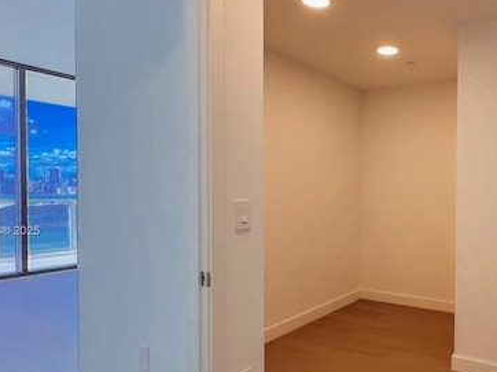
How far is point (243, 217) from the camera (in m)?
1.866
